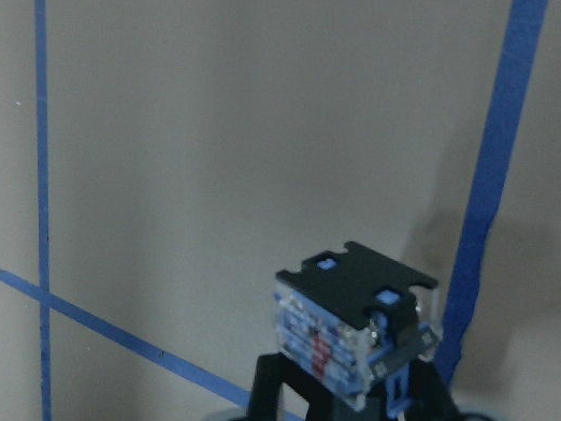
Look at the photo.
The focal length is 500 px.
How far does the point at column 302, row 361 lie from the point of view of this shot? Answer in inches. It's 5.2 in away.
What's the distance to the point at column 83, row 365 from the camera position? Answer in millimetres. Depth: 302 mm.
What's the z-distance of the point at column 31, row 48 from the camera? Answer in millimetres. It's roughly 279 mm from the lens.
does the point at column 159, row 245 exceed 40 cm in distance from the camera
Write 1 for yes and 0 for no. 0
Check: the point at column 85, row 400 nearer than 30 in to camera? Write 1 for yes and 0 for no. 1
